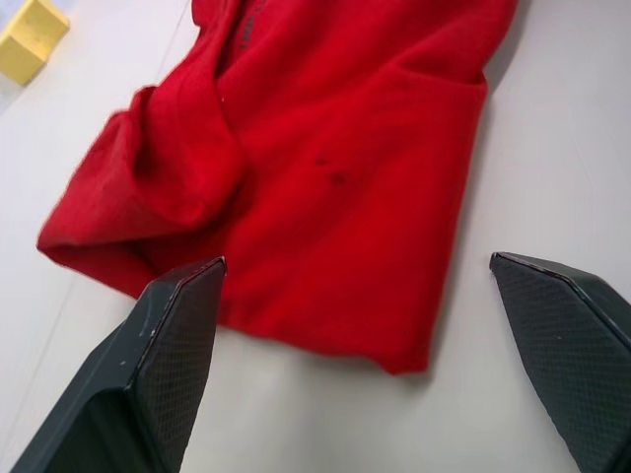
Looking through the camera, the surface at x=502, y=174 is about 10.9cm away.
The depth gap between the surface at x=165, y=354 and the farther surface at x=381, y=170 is 5.3cm.
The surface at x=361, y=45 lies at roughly 14.4cm from the camera.
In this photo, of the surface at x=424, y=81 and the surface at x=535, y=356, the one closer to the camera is the surface at x=535, y=356.
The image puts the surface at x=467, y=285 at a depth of 10.1cm.
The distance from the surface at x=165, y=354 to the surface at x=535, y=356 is 7.3cm.
